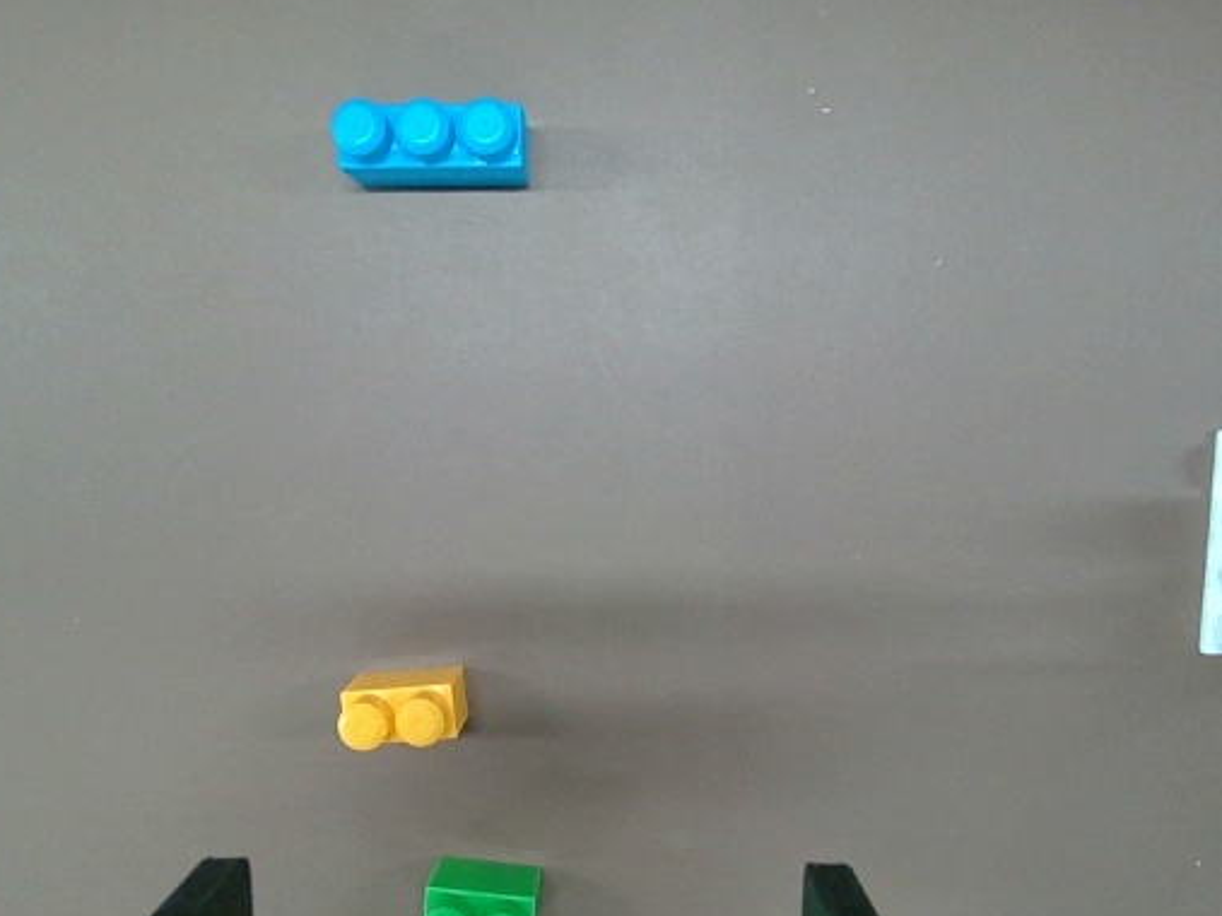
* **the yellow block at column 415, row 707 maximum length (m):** 0.068
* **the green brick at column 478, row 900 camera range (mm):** 524
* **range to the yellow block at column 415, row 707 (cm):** 49.6
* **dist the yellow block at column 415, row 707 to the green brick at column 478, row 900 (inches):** 4.8
